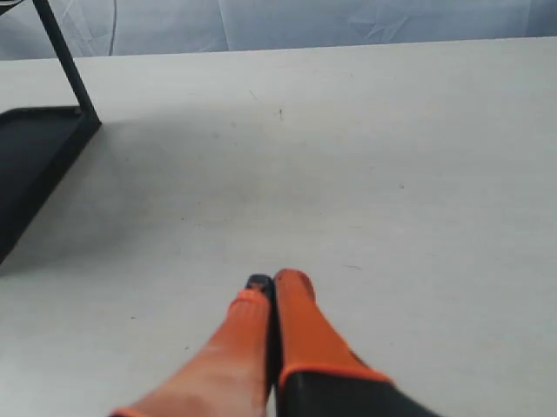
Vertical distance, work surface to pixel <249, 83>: 0.000 meters
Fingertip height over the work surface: 0.157 meters
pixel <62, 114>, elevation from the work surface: 0.018 meters
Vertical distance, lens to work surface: 0.260 meters
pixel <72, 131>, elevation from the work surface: 0.020 meters
